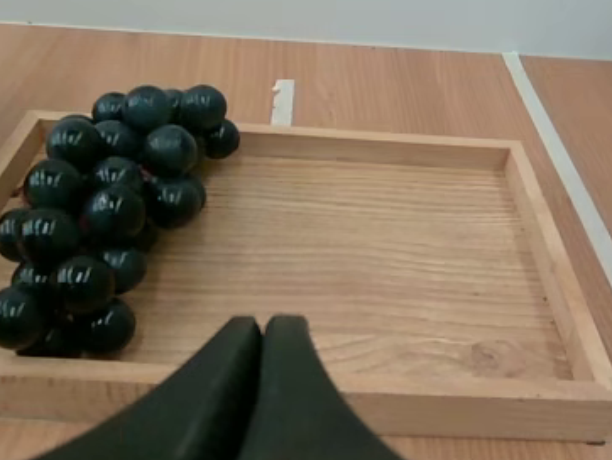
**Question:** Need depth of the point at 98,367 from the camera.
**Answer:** 22.9 cm

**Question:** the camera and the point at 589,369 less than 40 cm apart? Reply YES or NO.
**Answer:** YES

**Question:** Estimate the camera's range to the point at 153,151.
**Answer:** 26.4 cm

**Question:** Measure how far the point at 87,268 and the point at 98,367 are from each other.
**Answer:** 3.4 cm

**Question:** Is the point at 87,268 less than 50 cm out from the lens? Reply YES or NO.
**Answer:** YES

